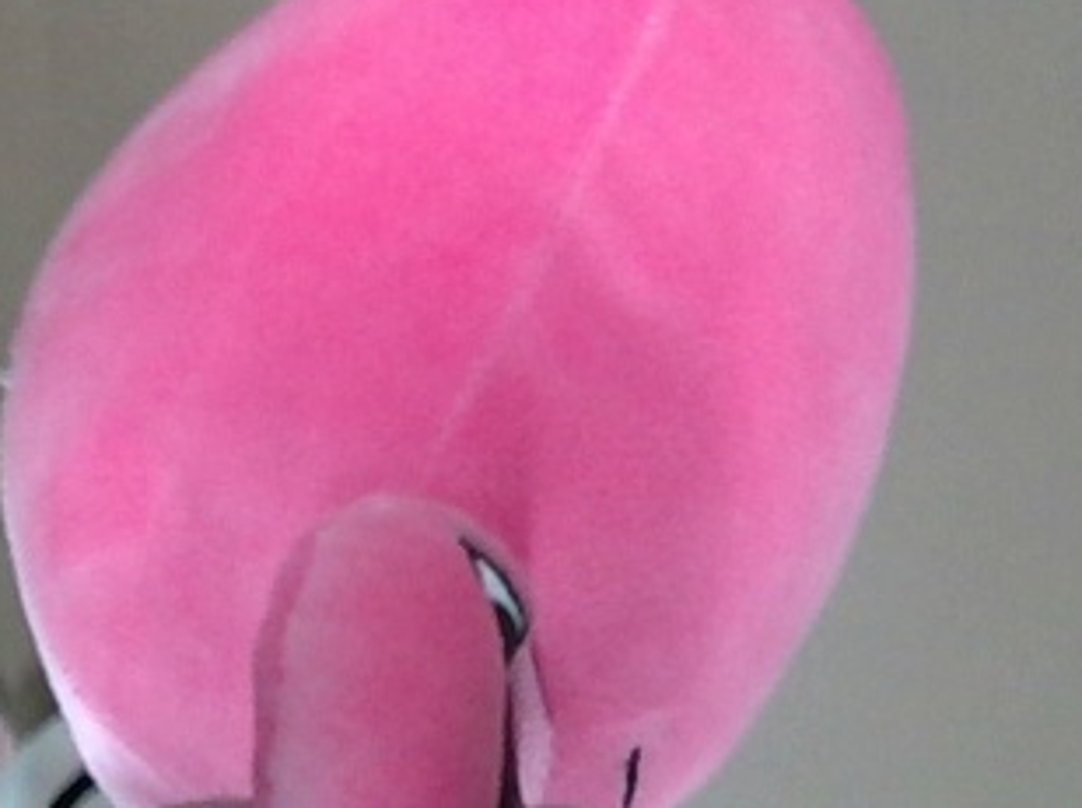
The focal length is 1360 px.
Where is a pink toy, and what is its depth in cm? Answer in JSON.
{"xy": [502, 260], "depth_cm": 20.2}
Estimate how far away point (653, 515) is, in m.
0.200
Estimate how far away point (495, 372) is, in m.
0.198
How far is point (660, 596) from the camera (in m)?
0.201
